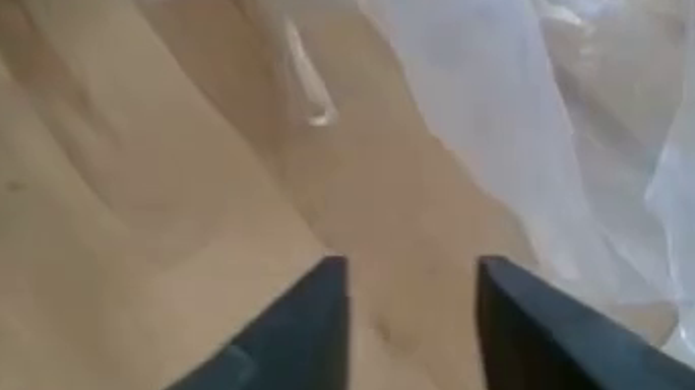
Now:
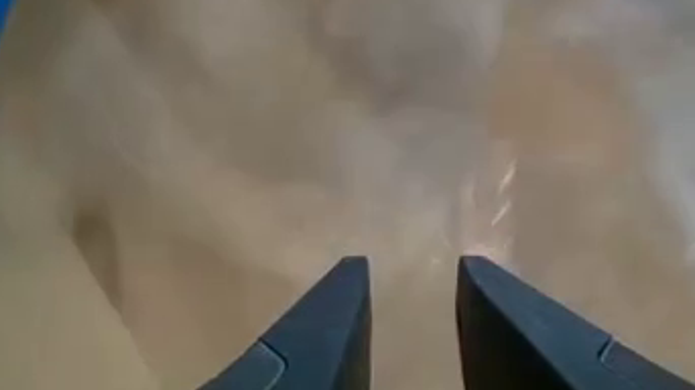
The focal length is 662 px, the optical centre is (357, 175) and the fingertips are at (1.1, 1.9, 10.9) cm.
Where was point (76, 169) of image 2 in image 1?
out of view
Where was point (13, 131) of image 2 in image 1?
out of view
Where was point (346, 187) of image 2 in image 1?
[223, 220]
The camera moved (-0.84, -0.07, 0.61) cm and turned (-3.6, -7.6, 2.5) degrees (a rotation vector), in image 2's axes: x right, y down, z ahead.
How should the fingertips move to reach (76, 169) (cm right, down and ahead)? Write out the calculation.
In image 1: out of view, so can't triangulate
Depth by eye ≈ 19.0 cm
Right of the camera = (x - centre x) · depth / focal length = (76 - 357) · 19.0 / 662 = -8.1 cm
Down from the camera = (y - centre y) · depth / focal length = (169 - 175) · 19.0 / 662 = -0.2 cm
Offset = (right, down, depth) - fingertips = (-8.1, -0.2, 19.0) - (1.1, 1.9, 10.9) = (-9.2, -2.1, 8.1) cm
Between the fingers? no
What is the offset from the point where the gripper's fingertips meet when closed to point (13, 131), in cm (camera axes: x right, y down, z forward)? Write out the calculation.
In image 1: out of view, so can't triangulate
Depth by eye ≈ 19.7 cm
Right of the camera = (x - centre x) · depth / focal length = (13 - 357) · 19.7 / 662 = -10.2 cm
Down from the camera = (y - centre y) · depth / focal length = (131 - 175) · 19.7 / 662 = -1.3 cm
Offset = (right, down, depth) - fingertips = (-10.2, -1.3, 19.7) - (1.1, 1.9, 10.9) = (-11.3, -3.2, 8.8) cm
Between the fingers? no
